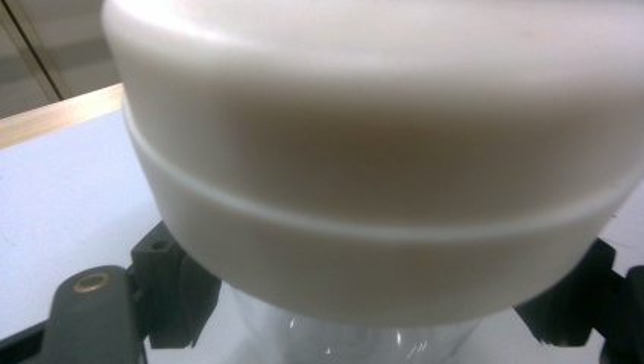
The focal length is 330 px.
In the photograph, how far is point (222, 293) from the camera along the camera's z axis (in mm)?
130

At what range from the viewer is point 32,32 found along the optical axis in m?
0.999

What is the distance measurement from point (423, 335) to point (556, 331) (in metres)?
0.044

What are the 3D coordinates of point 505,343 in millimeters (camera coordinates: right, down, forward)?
(68, 60, 122)

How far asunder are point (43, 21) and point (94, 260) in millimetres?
1260

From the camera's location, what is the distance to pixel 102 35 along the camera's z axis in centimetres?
113.2

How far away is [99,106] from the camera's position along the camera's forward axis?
297 millimetres

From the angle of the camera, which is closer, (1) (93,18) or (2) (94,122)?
(2) (94,122)

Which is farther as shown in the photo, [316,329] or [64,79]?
[64,79]

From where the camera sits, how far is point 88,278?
6.2 cm

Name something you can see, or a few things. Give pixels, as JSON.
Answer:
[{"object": "clear container", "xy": [363, 334]}, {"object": "lid", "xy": [380, 152]}]

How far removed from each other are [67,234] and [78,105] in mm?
198

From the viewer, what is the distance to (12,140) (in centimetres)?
25.8

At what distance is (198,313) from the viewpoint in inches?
3.13

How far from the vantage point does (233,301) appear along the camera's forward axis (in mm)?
130

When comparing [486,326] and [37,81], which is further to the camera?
[37,81]

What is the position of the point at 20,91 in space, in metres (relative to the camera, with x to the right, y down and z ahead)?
(-0.956, -0.288, 1.038)

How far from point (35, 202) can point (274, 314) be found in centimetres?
14.8
